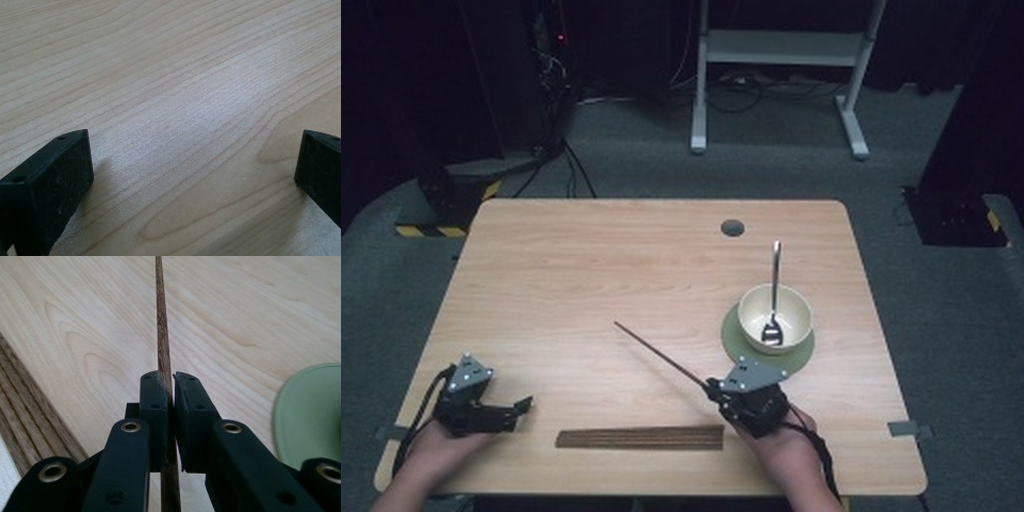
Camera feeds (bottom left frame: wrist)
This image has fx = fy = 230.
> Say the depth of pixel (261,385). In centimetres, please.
19.1
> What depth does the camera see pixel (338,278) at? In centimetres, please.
30.5
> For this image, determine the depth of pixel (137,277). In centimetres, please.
24.8
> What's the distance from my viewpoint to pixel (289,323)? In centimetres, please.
24.1
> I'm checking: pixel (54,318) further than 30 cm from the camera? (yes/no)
no
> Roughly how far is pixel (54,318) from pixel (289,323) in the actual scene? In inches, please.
8.9
